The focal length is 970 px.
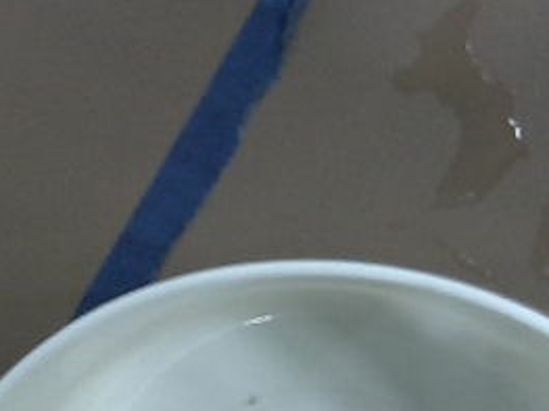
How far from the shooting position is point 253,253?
17.1 centimetres

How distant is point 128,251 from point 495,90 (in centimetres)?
6.8

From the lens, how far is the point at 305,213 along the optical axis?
17.0cm

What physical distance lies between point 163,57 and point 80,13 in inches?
0.66

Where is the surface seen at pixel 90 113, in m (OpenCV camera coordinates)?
(-0.033, -0.016, 0.170)

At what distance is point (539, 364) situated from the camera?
0.536ft

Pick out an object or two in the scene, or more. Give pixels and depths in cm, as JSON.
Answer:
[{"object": "white bowl", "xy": [332, 286], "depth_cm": 16.5}]

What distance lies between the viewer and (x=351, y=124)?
0.550 ft

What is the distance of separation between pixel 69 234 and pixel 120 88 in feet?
0.092

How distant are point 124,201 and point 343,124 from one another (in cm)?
4.1

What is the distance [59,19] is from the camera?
169 millimetres

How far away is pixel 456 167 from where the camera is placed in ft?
0.549

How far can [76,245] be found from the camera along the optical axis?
0.173 m

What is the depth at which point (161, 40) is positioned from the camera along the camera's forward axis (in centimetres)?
16.8

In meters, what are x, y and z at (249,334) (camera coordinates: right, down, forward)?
(-0.004, 0.022, 0.169)
